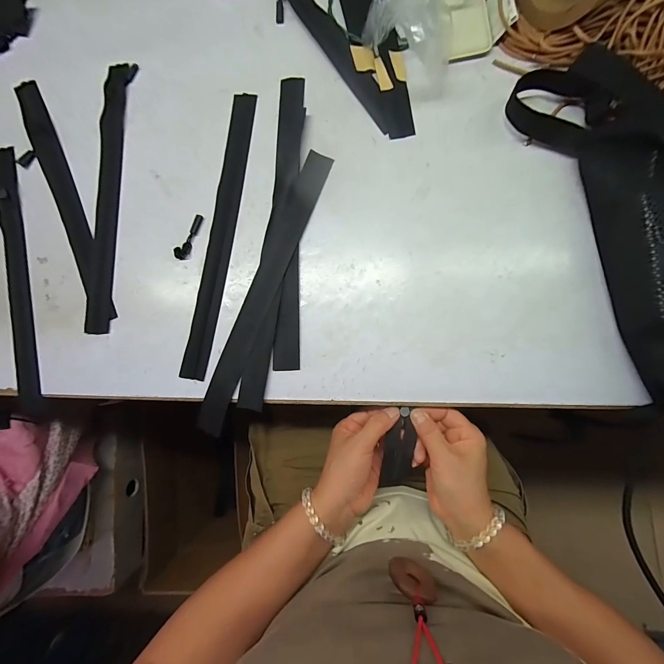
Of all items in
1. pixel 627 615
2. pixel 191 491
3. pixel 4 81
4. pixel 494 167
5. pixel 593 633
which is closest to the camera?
pixel 593 633

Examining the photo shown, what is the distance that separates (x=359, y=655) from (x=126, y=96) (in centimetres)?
60.9

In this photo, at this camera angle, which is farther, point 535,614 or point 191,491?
point 191,491

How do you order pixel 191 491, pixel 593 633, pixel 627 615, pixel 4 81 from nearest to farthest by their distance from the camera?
pixel 593 633 → pixel 4 81 → pixel 191 491 → pixel 627 615

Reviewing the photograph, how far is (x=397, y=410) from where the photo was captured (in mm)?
336

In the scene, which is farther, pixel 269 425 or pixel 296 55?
pixel 269 425

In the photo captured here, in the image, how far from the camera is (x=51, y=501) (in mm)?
536

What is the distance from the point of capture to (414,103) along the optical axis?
35.7 centimetres

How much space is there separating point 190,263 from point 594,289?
0.452m

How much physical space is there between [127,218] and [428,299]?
382mm

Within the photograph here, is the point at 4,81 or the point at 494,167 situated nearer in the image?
the point at 494,167

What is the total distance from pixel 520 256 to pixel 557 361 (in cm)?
12.0

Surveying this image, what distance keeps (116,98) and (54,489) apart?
63.9 cm

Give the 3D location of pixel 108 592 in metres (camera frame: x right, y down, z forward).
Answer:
(-0.460, 0.536, 0.627)

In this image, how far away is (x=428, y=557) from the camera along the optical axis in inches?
11.22

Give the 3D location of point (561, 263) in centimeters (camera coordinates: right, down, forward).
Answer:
(24.8, -7.4, 32.9)

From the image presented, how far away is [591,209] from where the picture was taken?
0.322 m

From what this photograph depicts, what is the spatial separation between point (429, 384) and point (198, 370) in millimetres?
263

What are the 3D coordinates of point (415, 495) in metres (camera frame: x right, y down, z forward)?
(0.097, 0.189, 0.353)

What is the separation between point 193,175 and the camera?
1.233 feet

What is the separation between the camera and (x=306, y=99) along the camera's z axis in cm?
36.9

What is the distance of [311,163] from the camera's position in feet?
1.182

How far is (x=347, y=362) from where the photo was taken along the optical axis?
34.3cm
